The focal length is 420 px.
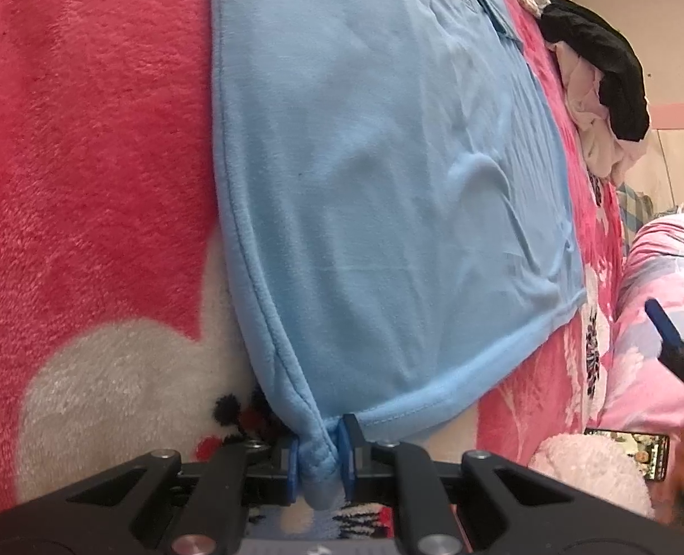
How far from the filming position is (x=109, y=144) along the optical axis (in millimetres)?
101

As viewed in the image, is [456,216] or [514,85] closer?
[456,216]

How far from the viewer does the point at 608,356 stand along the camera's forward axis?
65.3 cm

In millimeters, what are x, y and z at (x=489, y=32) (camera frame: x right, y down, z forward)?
(145, -243, 338)

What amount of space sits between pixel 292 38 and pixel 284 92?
0.028m

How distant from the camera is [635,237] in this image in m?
1.001

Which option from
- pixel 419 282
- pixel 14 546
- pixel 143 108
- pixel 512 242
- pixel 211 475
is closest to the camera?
pixel 14 546

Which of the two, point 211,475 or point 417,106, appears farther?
point 417,106

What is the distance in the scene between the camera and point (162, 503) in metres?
0.072

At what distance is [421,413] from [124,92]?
17.2 centimetres

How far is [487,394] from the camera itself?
0.243 metres

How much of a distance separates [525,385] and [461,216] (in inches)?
6.19

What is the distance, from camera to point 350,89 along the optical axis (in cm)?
16.9

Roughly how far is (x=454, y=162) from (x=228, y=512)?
21.7 centimetres

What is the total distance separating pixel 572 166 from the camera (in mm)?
569

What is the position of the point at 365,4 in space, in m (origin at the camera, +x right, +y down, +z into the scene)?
(0.014, -0.145, 0.186)

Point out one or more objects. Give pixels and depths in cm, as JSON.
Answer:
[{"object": "pink blanket", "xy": [35, 142], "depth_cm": 8.4}]

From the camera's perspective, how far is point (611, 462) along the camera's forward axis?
0.961 ft
